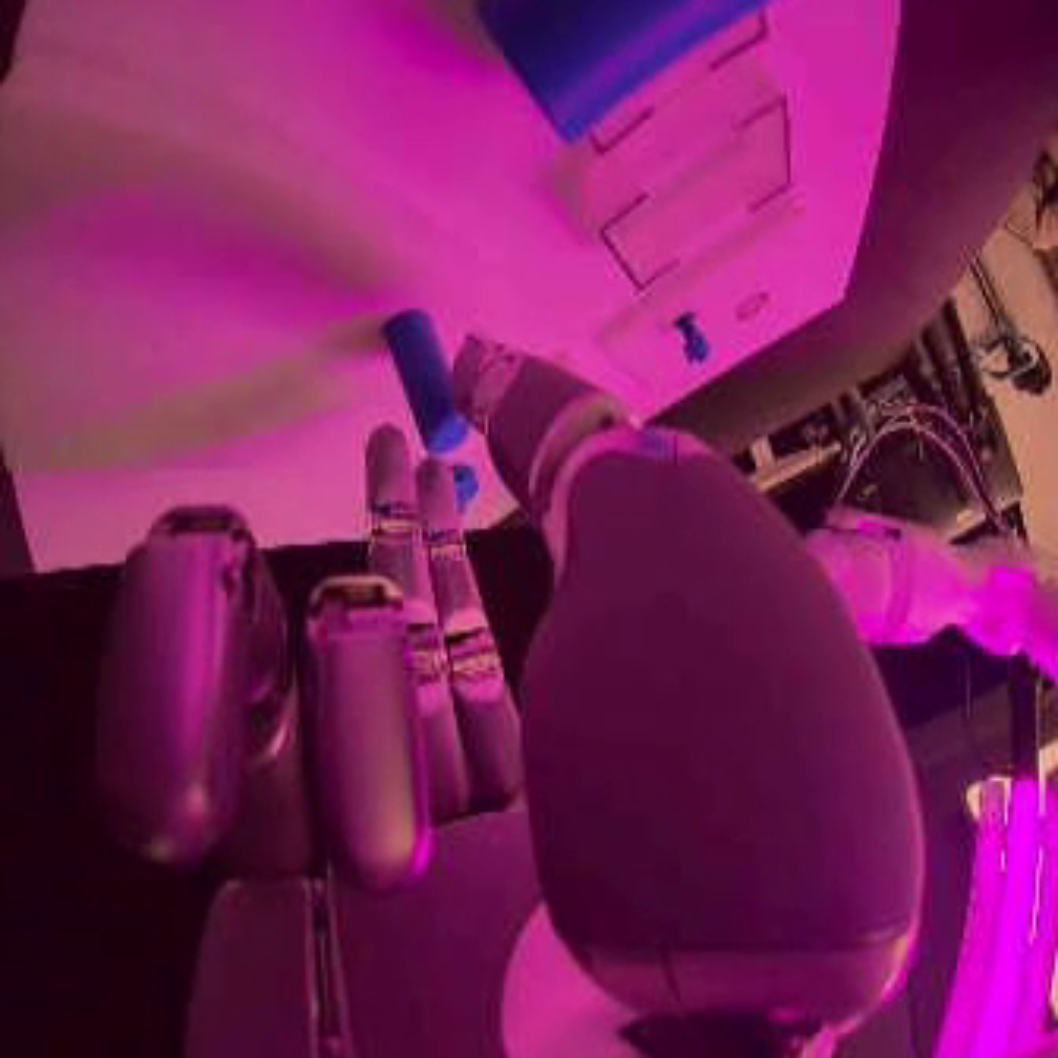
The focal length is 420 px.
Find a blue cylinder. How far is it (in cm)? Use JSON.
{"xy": [414, 347], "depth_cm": 12.2}
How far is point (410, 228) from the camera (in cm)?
10.7
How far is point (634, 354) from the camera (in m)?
0.23
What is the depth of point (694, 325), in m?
0.20
